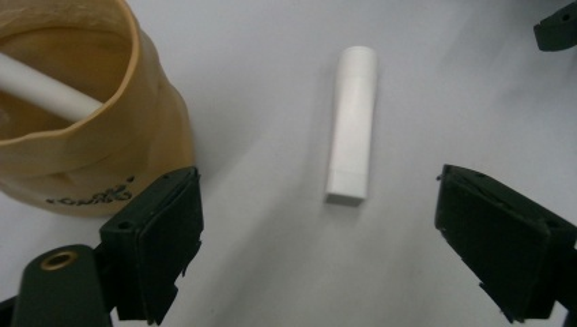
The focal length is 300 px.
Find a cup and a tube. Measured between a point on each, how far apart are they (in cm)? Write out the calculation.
Cup: at (87, 136), depth ≈ 9.2 cm
Tube: at (353, 123), depth ≈ 15.2 cm
Offset across the image ≈ 9.7 cm
Depth offset = 15.2 - 9.2 = 6.0 cm
Total distance = √(offset across the image² + depth offset²) = √(9.7² + 6.0²) = 11.4 cm
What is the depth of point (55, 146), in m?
0.090
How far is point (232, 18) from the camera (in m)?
0.209
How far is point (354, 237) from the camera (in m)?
0.151
